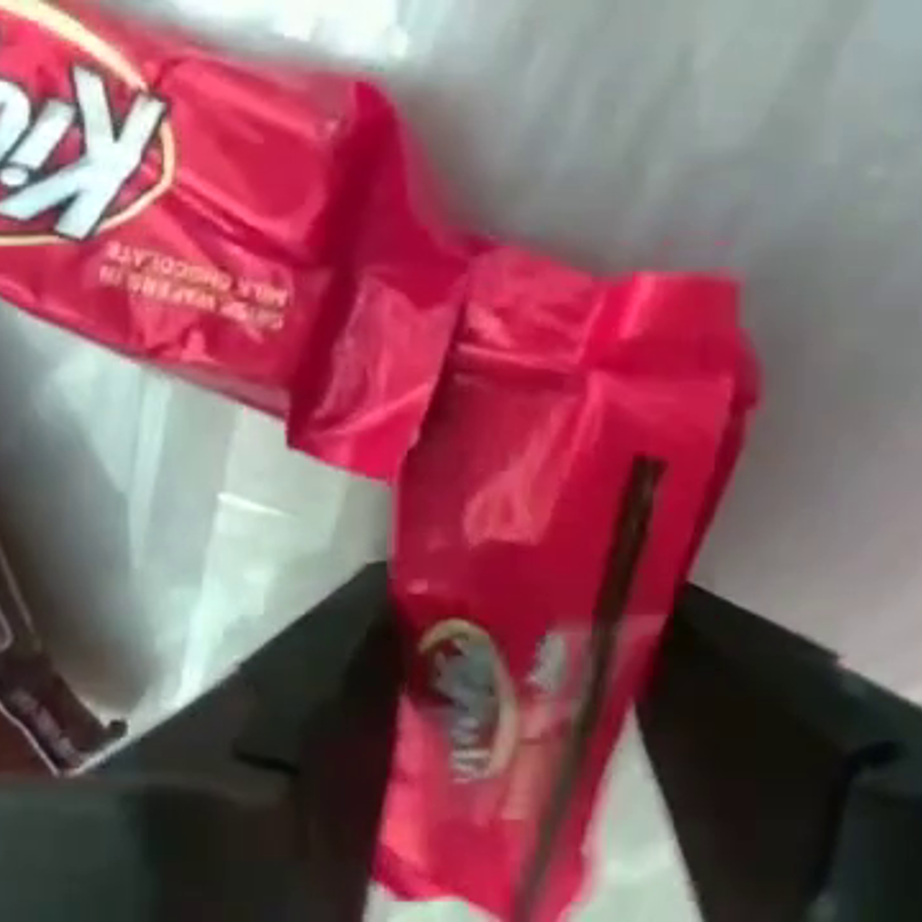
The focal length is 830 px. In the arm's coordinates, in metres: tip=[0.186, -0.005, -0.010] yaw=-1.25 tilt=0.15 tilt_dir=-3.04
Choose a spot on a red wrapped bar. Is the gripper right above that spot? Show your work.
Red wrapped bar: pixel (544, 603)
Going straight down, the gripper lands at: (511, 615)
Gap right in the picture: about 0.001 m
Gap up in the picture: about 0.020 m
Picture right, in the arm's axes = (cos(yaw), sin(yaw)) = (cos(-1.25), sin(-1.25)) = (0.315, -0.949)
Picture up, in the arm's axes = (-sin(yaw), cos(yaw)) = (0.949, 0.315)
Move = gap right * picture right + gap up * picture up = 0.001 * (0.315, -0.949) + 0.020 * (0.949, 0.315) = (0.019, 0.005) m
Target = tip + move = (0.186, -0.005) + (0.019, 0.005) = (0.205, 0.000) m
Length of the move = sqrt(0.019^2 + 0.005^2) = 0.01965 m
Lined up (within 0.02 m)? 0.01965 < 0.02, so yes
